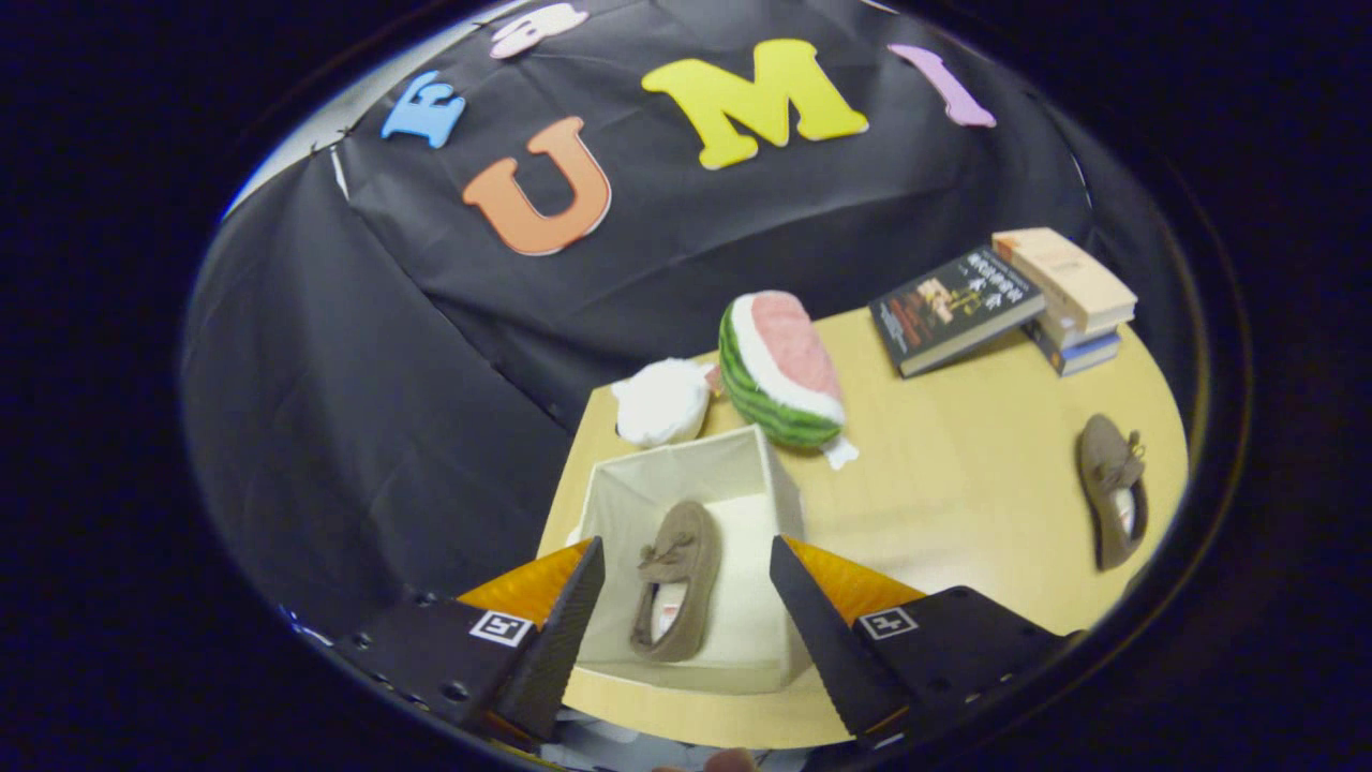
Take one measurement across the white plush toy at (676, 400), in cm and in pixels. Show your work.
Physical size ≈ 14.3 cm
Edge pixels: (619, 408), (709, 396)
Apparent size = √((709 - 619)² + (408 - 396)²) = 91 px
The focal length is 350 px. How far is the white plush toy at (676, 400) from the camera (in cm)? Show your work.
Distance = focal length × physical size / apparent size = 350 × 14.3 / 91 = 55.0 cm
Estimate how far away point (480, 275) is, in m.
0.674
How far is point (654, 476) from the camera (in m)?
0.384
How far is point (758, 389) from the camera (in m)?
0.418
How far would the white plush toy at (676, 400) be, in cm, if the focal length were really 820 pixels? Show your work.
Distance = focal length × physical size / apparent size = 820 × 14.3 / 91 = 128.9 cm
